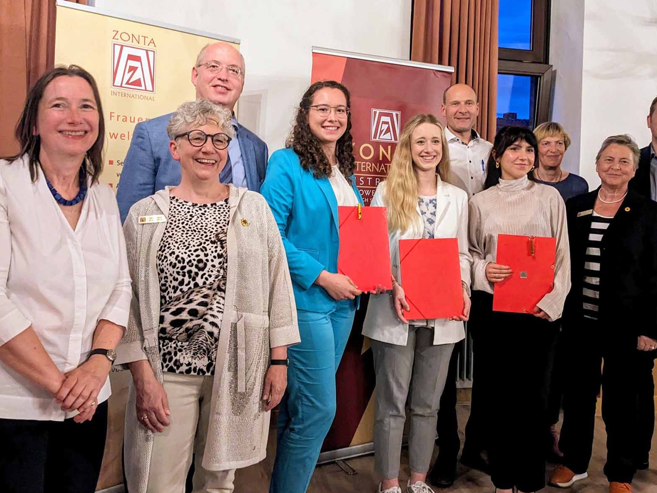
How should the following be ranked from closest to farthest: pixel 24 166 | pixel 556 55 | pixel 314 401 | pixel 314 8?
1. pixel 24 166
2. pixel 314 401
3. pixel 314 8
4. pixel 556 55

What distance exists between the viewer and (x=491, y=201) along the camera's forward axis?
2.38m

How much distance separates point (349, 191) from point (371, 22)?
6.30 ft

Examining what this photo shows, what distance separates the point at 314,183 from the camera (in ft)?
6.86

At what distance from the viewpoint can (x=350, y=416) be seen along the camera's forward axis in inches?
117

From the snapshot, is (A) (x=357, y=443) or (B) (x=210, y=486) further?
(A) (x=357, y=443)

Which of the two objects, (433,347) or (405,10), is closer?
(433,347)

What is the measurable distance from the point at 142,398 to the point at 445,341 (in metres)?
1.27

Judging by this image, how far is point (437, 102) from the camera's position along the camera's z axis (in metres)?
3.16

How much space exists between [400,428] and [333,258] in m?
0.85

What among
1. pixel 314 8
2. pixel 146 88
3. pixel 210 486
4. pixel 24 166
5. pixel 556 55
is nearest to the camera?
pixel 24 166

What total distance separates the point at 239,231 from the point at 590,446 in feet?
6.82

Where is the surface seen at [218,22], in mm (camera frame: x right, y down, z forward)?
(-670, -1368, 3298)

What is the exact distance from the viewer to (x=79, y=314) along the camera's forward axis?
1316 mm

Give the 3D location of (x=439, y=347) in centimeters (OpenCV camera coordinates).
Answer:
(48, 44, 231)

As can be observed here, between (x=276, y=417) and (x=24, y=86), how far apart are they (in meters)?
2.23

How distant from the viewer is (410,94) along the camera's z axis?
3.06m

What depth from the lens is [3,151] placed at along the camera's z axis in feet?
9.00

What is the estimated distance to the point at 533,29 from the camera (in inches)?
170

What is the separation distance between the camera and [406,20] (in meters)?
3.67

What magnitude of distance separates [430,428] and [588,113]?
2822 mm

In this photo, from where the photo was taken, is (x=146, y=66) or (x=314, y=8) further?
(x=314, y=8)

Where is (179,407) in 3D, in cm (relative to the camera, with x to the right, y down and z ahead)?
(-43, 47, 158)
